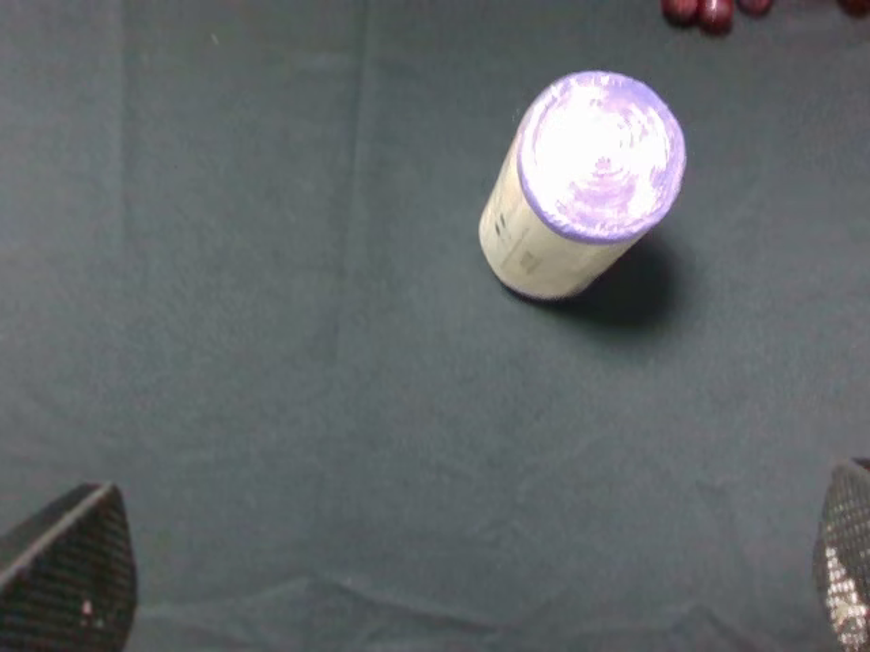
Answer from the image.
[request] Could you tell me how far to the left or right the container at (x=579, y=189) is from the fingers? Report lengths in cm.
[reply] right 4.7 cm
